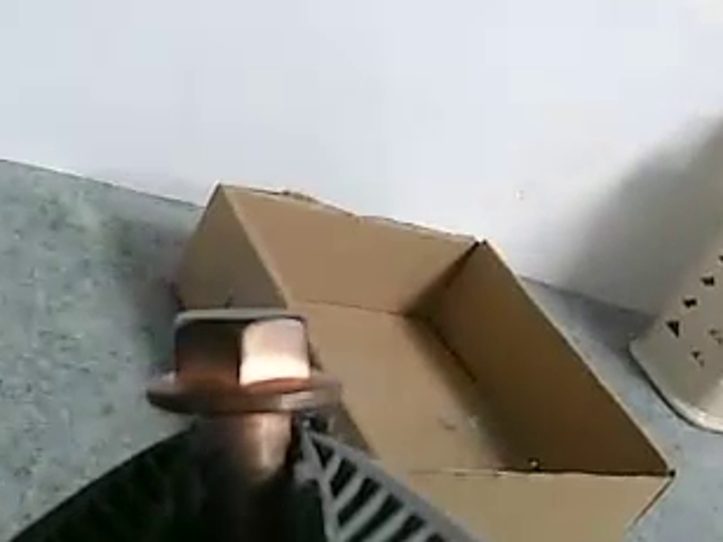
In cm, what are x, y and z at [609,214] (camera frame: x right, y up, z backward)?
(14.1, 3.2, -62.1)

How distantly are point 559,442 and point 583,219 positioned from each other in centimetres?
20.0

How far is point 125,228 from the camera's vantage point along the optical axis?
0.455m

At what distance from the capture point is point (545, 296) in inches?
24.66

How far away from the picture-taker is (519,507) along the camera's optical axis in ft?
1.195

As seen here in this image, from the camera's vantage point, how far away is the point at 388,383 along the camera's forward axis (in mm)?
461

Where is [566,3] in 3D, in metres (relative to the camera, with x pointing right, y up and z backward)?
(0.098, 0.128, -0.518)

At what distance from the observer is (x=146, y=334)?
404 millimetres

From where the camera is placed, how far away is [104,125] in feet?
1.523

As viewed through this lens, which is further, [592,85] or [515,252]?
[515,252]

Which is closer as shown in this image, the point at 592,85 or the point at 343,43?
the point at 343,43

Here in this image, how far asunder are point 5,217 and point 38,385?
0.316 ft

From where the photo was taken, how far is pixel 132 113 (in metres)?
0.466

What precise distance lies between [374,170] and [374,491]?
43.7 centimetres

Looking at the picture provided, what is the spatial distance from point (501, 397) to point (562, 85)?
0.558 feet

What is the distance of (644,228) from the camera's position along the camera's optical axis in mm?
639

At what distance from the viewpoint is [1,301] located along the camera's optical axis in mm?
376

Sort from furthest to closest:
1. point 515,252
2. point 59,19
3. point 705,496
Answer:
1. point 515,252
2. point 705,496
3. point 59,19

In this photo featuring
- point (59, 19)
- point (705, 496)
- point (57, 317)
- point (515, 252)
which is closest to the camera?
point (57, 317)

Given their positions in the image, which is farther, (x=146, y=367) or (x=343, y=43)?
(x=343, y=43)

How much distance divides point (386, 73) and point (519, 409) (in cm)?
16.8

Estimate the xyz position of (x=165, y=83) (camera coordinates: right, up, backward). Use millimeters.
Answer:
(-86, 83, -464)

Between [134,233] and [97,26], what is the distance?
3.47 inches
